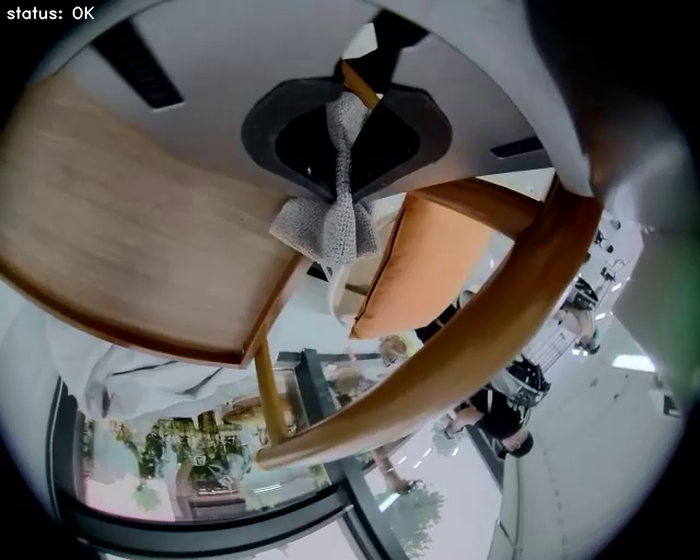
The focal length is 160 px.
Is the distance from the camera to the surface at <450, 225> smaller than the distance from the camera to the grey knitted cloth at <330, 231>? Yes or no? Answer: No
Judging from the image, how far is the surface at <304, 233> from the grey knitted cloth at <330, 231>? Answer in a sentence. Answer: In the real scene, the surface at <304, 233> and the grey knitted cloth at <330, 231> are separated by 0.019 m, point to point.
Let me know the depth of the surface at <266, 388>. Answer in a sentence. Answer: Seen from the camera, the surface at <266, 388> lies at a depth of 0.147 m.
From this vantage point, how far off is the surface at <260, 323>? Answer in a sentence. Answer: From the viewpoint of this photo, the surface at <260, 323> is 0.155 m away.
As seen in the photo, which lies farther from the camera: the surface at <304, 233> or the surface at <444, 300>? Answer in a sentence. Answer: Comparing the surface at <304, 233> with the surface at <444, 300>, the object at greater depth is the surface at <444, 300>.
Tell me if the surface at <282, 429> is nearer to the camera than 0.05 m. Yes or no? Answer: No
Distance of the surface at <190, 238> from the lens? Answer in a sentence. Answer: From the lens, the surface at <190, 238> is about 0.094 m away.
